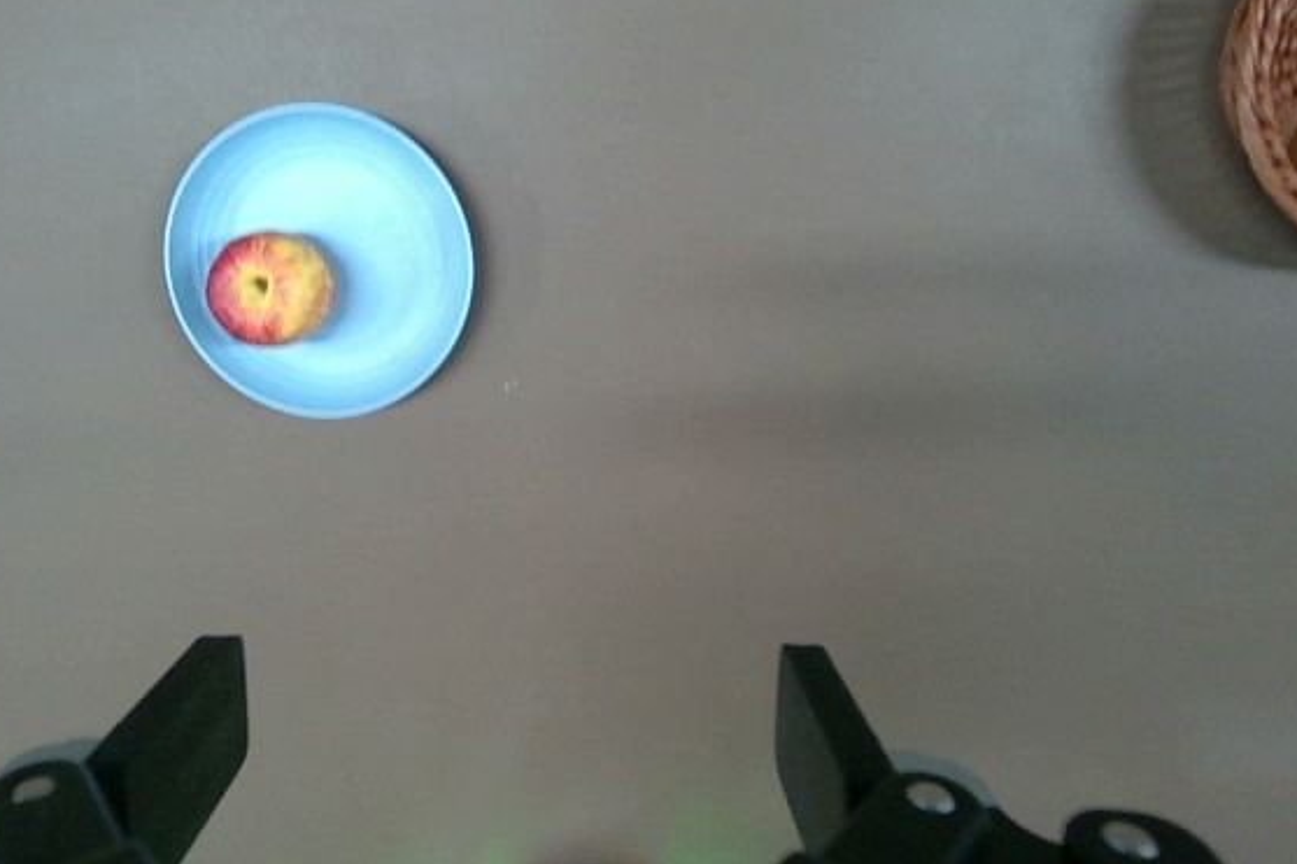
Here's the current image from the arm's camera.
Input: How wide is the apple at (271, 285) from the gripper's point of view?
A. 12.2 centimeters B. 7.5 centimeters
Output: B
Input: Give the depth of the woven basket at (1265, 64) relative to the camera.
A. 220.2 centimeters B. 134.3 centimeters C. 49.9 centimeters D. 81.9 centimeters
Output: C
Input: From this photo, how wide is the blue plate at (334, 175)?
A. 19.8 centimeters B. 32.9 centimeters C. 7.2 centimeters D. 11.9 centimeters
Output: A
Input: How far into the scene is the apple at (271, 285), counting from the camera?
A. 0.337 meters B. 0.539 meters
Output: B
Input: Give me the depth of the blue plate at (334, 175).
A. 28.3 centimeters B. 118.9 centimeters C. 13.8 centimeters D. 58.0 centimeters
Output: D
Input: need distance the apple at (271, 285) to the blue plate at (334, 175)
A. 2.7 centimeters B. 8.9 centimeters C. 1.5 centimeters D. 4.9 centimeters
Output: B
